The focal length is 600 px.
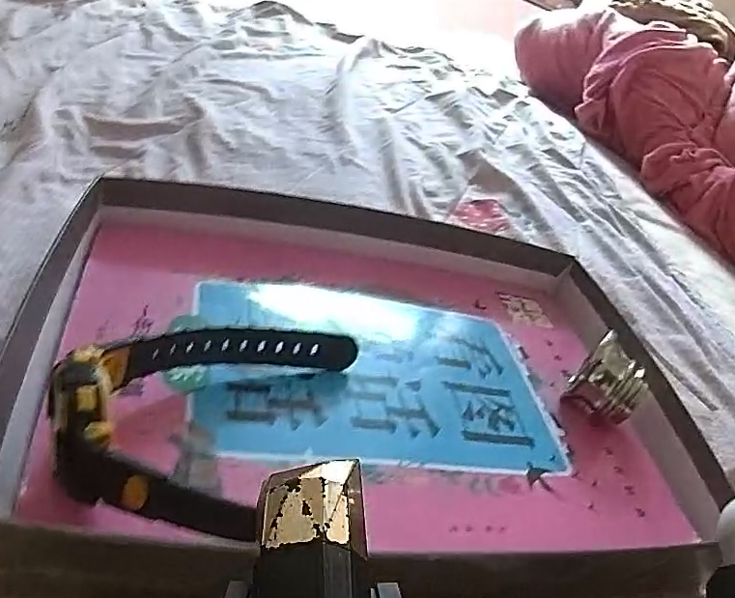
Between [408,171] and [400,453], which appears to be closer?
[400,453]

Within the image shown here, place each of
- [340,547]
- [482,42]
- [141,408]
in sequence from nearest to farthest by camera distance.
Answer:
[340,547] → [141,408] → [482,42]

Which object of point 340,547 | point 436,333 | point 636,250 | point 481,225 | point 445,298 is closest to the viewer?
point 340,547

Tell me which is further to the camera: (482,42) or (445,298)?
(482,42)

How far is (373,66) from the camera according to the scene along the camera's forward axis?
771 mm

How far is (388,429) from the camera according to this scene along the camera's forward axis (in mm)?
240

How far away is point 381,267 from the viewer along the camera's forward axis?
353mm

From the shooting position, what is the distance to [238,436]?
0.214 meters

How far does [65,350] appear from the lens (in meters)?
0.225

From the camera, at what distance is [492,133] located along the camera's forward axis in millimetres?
699

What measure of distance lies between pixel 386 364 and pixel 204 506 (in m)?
0.133

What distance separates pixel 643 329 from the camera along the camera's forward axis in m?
0.427

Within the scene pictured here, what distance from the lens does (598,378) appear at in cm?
27.1

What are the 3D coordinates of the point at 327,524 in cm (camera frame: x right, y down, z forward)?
(-0.7, 4.3, 10.8)

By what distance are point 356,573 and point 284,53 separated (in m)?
0.721

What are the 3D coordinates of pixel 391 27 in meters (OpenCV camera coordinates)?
(0.057, -0.563, 1.138)

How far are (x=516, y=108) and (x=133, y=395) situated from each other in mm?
746

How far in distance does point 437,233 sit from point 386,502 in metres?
0.197

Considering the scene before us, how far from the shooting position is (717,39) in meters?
0.983

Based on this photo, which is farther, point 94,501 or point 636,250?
point 636,250

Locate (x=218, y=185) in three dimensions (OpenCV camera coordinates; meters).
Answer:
(-0.081, -0.066, 0.324)

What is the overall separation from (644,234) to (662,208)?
22.5 centimetres

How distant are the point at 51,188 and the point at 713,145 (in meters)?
0.925
